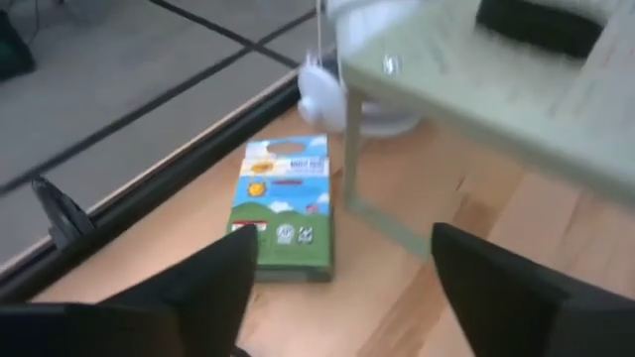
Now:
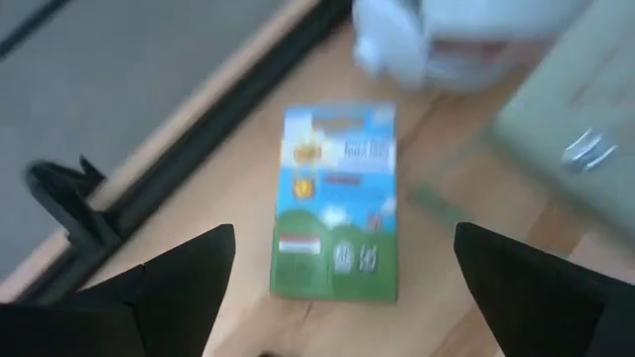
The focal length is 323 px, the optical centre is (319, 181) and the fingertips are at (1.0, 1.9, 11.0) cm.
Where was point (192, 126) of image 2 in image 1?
[175, 161]
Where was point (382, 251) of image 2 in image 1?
[317, 228]
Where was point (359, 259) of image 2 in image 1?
[298, 234]
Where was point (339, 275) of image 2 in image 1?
[281, 245]
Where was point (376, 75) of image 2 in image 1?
[315, 119]
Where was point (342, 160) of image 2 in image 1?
[288, 169]
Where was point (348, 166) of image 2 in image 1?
[293, 173]
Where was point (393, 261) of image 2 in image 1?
[327, 234]
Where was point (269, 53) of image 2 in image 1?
[241, 116]
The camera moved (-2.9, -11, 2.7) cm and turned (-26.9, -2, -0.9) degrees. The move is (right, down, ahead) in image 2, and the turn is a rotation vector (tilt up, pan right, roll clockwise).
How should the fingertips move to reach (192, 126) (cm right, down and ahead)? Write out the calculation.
Match in image 1: (175, 161)
Lens distortion: small
Without the rotation = (175, 161) rotated by (26.9, 2, 0.9) degrees = (169, -10)
Shift in y = -10 - 126 = -136 px
Pixels from centre = -10 - 181 = -191 px
Depth = (focal length × move down - pixels from centre × move ahead) / shift = (323 × (-11) - (-191) × 2.7) / (-136) = (-3553 - (-515.7)) / (-136) = -3037.3 / (-136) = 22.3 cm
Right of the camera = (x - centre x) × depth / focal length = (192 - 319) × 22.3 / 323 = -8.8 cm
Down from the camera = (y - centre y) × depth / focal length = (126 - 181) × 22.3 / 323 = -3.8 cm
Offset = (right, down, depth) - fingertips = (-8.8, -3.8, 22.3) - (1.0, 1.9, 11.0) = (-9.8, -5.7, 11.3) cm
If I closed now, would that point be between the fingertips? no
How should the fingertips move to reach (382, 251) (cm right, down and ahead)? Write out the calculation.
Match in image 1: (317, 228)
Lens distortion: small
Without the rotation = (317, 228) rotated by (26.9, 2, 0.9) degrees = (329, 72)
Shift in y = 72 - 251 = -179 px
Pixels from centre = 72 - 181 = -109 px
Depth = (focal length × move down - pixels from centre × move ahead) / shift = (323 × (-11) - (-109) × 2.7) / (-179) = (-3553 - (-294.3)) / (-179) = -3258.7 / (-179) = 18.2 cm
Right of the camera = (x - centre x) × depth / focal length = (382 - 319) × 18.2 / 323 = 3.5 cm
Down from the camera = (y - centre y) × depth / focal length = (251 - 181) × 18.2 / 323 = 3.9 cm
Offset = (right, down, depth) - fingertips = (3.5, 3.9, 18.2) - (1.0, 1.9, 11.0) = (2.5, 2.0, 7.2) cm
If I closed now, would that point be between the fingertips? no
